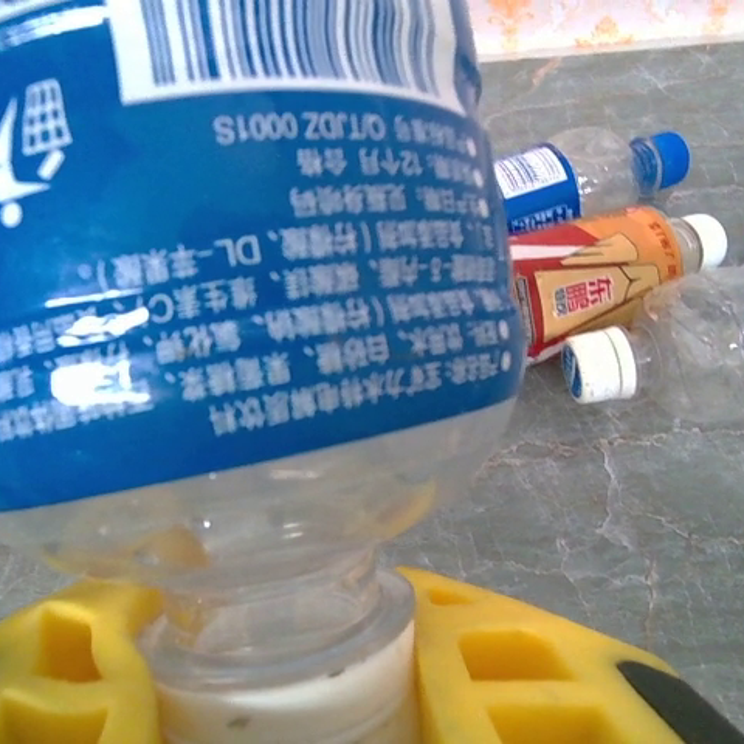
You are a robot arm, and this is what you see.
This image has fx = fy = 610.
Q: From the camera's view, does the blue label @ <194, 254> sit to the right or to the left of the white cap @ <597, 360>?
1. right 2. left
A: 2
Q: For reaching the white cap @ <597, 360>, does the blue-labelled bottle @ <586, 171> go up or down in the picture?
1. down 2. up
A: 1
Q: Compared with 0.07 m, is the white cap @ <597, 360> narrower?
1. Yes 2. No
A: 1
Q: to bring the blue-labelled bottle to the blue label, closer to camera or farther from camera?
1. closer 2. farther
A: 1
